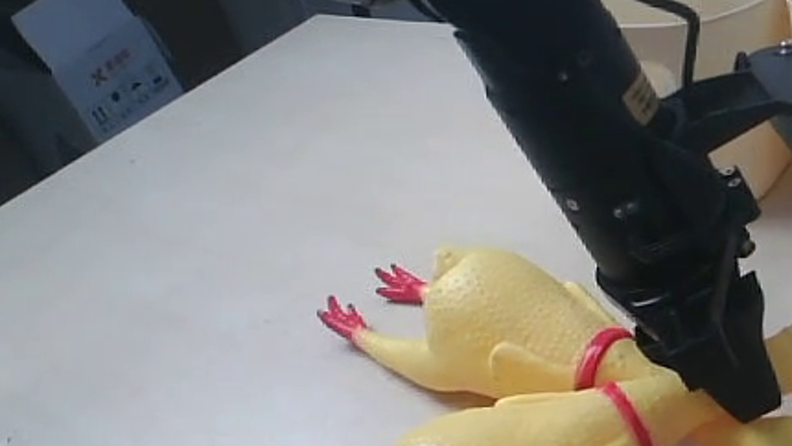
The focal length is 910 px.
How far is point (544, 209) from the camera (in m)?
0.680
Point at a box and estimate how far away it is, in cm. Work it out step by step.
Location: (104, 58)
Endpoints: (57, 83), (144, 22)
Size in pixels = sqrt((144 - 57)**2 + (83 - 22)**2) = 106 px
Physical size ~ 20.5 cm
Depth = focal length * physical size / size in pixels = 910 * 20.5 / 106 = 176.0 cm
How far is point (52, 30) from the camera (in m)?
1.581
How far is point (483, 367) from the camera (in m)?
0.496
